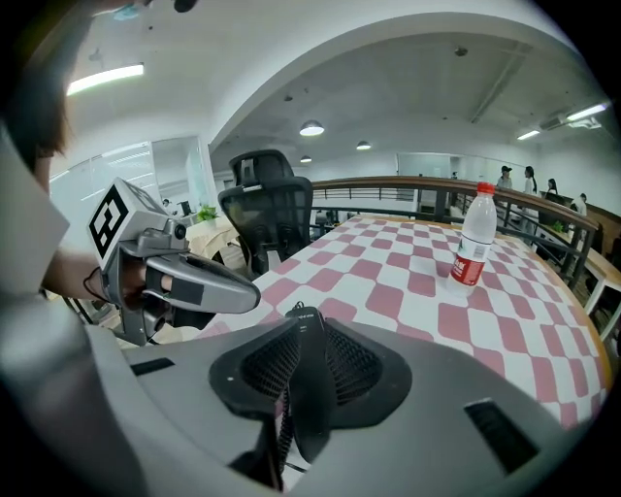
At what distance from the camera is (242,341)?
6.7cm

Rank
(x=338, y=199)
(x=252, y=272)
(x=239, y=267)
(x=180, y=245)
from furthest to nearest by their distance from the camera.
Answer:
(x=338, y=199), (x=239, y=267), (x=252, y=272), (x=180, y=245)

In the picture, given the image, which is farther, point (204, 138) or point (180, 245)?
point (204, 138)

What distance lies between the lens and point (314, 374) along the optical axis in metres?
0.130

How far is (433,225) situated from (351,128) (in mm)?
4912

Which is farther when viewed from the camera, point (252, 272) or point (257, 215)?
point (252, 272)

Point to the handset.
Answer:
[301, 388]

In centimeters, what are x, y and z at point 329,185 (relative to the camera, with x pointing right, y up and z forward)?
(16.2, 48.6, 109.4)

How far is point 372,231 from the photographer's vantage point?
1.986 ft

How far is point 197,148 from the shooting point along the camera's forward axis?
2046mm

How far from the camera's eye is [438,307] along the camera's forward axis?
0.214 meters

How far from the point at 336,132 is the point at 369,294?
18.110 feet

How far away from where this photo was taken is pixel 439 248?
0.405 metres

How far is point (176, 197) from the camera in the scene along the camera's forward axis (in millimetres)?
3294

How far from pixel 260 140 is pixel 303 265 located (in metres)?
5.395

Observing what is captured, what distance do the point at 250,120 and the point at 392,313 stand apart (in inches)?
199.37

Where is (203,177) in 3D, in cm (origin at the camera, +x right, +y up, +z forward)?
(-202.7, 135.7, 229.6)

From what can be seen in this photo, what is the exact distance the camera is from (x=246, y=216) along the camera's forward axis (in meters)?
0.759
